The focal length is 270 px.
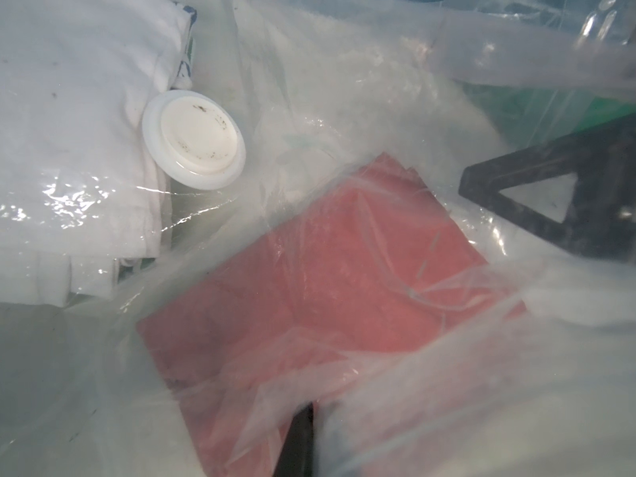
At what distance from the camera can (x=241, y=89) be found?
23.7 centimetres

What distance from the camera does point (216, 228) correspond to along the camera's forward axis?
0.186 m

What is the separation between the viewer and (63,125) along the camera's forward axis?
11.6 cm

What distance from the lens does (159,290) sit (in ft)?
0.529

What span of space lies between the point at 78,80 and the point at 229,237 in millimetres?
104

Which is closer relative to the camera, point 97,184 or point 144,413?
point 97,184

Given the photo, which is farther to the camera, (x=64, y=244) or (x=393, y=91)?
(x=393, y=91)

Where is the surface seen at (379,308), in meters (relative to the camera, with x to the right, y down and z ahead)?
(0.039, 0.042, 0.170)

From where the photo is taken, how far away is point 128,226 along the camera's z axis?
0.125 meters

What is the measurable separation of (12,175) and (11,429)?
0.374 feet

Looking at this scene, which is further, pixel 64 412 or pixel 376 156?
pixel 376 156

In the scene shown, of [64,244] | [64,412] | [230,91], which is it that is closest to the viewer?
[64,244]

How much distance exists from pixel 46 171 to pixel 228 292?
9.5 cm

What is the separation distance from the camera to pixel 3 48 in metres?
0.116

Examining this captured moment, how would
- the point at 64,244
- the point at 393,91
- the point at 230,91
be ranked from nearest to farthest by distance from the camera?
1. the point at 64,244
2. the point at 230,91
3. the point at 393,91

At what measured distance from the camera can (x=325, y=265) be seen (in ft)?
0.571

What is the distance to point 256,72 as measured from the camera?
0.814 ft

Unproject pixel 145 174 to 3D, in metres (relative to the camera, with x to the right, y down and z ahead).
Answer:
(-0.086, -0.030, 0.134)

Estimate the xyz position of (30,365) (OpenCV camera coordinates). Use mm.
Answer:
(-146, 60, 134)

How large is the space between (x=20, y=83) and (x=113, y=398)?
0.145 m

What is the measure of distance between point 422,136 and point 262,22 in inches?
7.69

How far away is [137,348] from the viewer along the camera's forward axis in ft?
0.490

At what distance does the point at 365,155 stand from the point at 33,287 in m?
0.234
